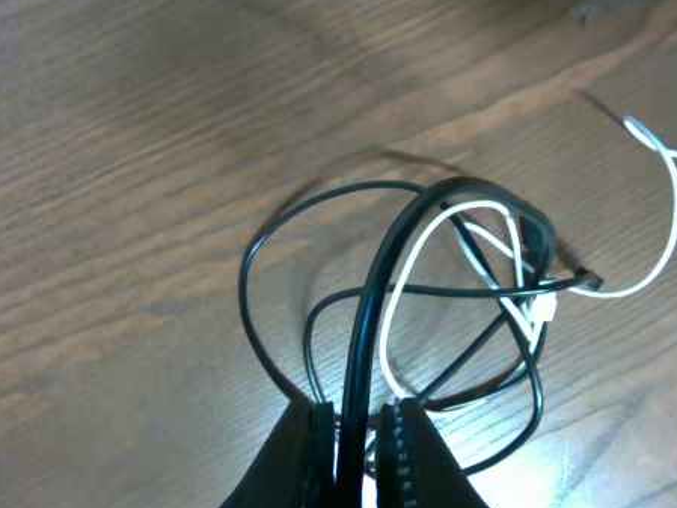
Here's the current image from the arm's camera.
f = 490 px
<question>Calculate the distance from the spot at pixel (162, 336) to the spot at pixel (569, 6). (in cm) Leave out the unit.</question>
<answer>31.4</answer>
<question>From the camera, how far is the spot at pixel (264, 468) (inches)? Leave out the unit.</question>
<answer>2.5</answer>
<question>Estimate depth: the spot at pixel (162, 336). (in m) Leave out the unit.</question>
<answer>0.280</answer>
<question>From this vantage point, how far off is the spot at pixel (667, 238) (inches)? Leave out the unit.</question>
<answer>11.6</answer>
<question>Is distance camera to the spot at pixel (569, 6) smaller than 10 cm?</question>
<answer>No.</answer>
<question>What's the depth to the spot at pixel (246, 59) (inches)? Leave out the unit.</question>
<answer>11.2</answer>
